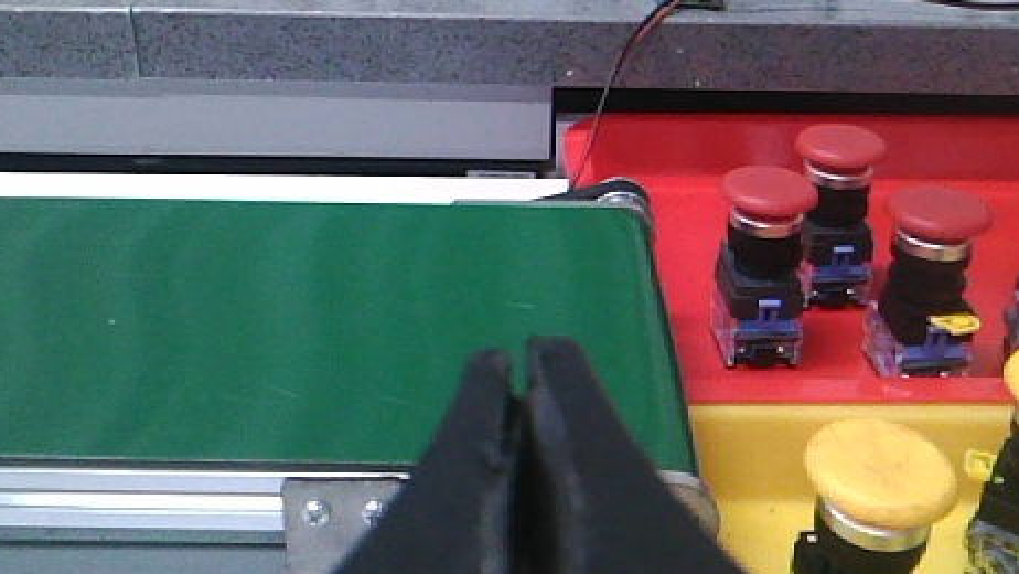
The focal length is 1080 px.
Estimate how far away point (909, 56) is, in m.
0.572
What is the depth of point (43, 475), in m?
0.290
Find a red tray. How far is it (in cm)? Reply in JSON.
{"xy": [680, 157], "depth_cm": 60.3}
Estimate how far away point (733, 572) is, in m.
0.072
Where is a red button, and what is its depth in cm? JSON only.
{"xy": [929, 213], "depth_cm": 40.7}
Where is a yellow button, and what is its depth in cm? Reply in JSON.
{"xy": [876, 469], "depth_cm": 28.0}
